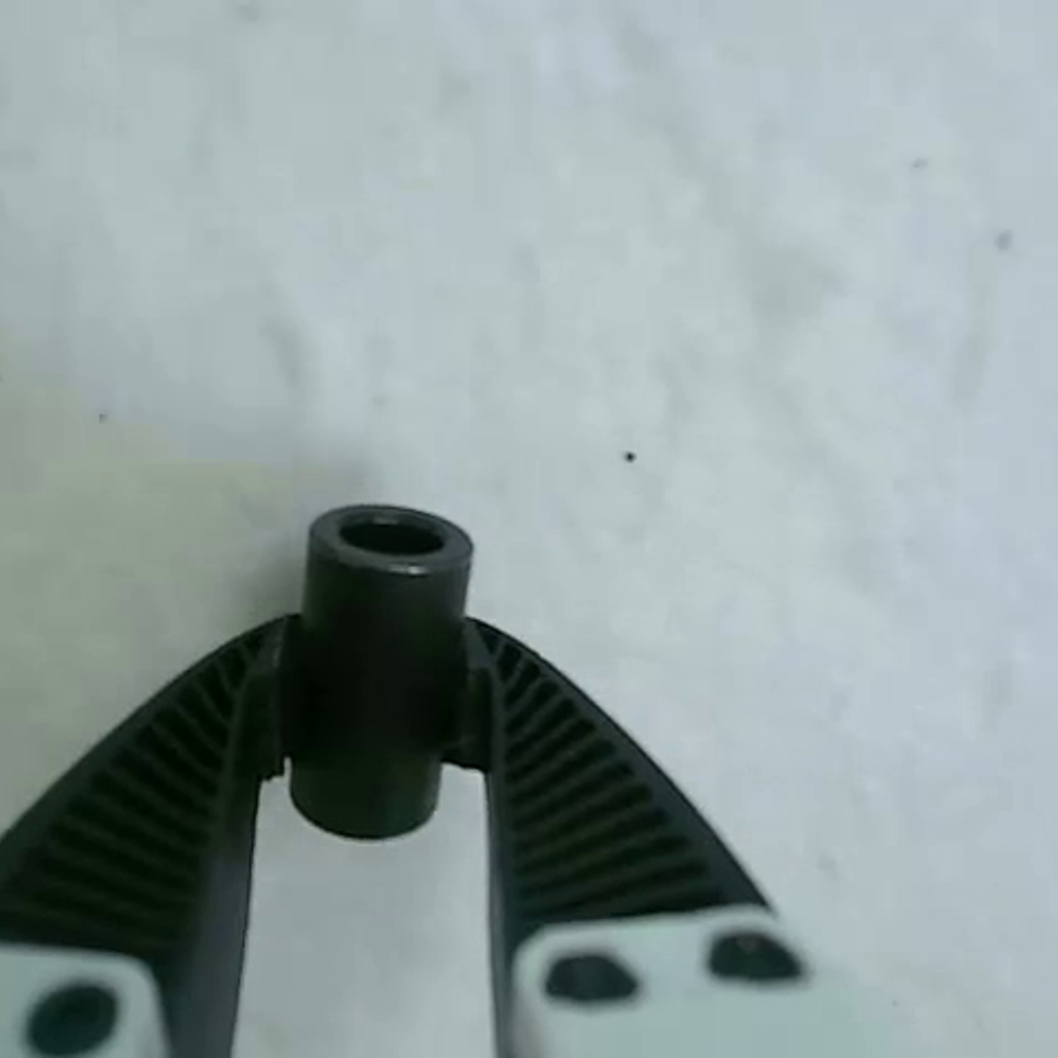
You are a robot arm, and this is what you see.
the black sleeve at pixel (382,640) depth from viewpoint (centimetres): 11.3
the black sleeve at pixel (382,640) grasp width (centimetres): 2.0
